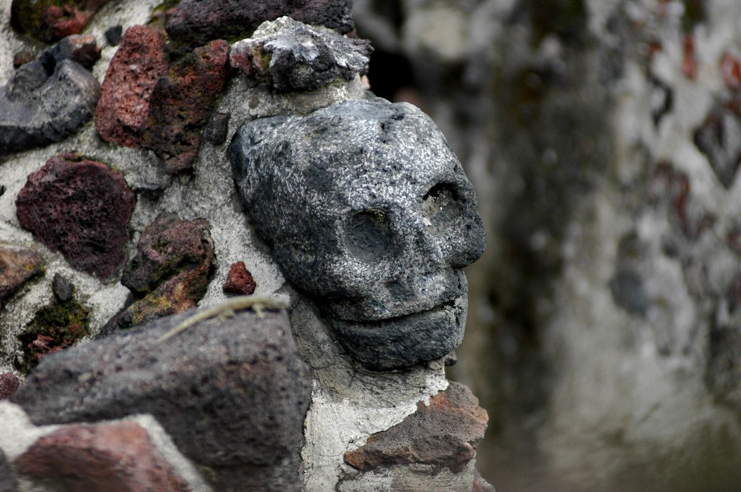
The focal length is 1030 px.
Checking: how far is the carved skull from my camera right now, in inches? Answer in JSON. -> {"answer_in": 33.9}
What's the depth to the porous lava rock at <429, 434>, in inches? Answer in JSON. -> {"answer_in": 35.8}
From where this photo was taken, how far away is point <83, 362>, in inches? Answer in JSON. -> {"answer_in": 29.6}
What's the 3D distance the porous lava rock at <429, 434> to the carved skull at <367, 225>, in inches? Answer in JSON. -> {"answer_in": 7.8}
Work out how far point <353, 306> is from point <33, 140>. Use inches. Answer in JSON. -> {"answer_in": 14.4}
